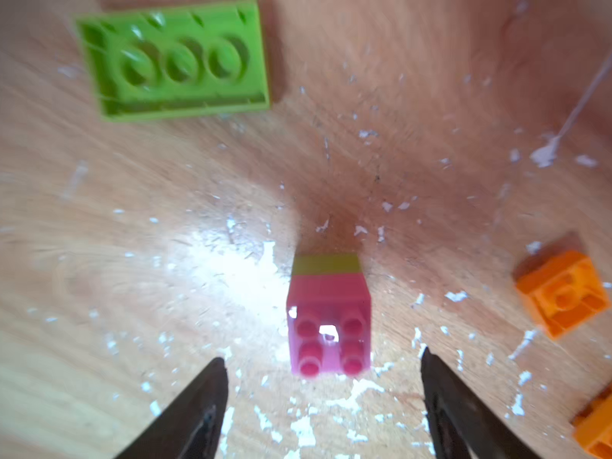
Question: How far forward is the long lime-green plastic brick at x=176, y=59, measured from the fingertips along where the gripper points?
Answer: Looks like 2 in.

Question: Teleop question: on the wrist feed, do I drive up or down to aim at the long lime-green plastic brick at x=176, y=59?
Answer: Needs to go up.

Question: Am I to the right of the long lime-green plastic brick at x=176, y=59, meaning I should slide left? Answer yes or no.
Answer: yes

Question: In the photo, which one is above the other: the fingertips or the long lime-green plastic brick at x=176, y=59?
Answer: In the photo, the long lime-green plastic brick at x=176, y=59 is above the fingertips.

